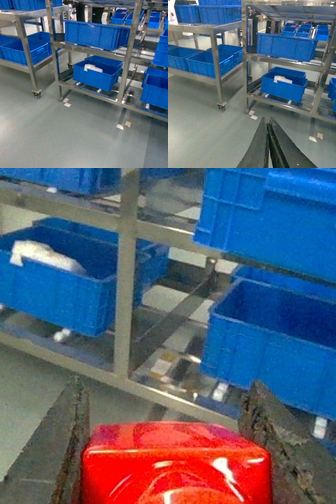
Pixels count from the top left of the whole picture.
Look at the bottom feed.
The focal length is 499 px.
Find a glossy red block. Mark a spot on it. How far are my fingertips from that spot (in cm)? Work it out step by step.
Where the fingertips would meet: pixel (159, 398), depth ≈ 10.1 cm
Glossy red block: pixel (174, 497), depth ≈ 7.0 cm
Forward = object depth − fingertip depth = 7.0 − 10.1 = -3.1 cm
Right of the fingertips ≈ -0.1 cm
Down from the fingertips ≈ 0.7 cm
Total distance = √(forward² + right² + down²) = √((-3.1)² + (-0.1)² + 0.7²) = 3.2 cm
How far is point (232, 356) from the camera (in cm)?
116.1
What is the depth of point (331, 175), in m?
0.677
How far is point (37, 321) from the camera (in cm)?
148.1
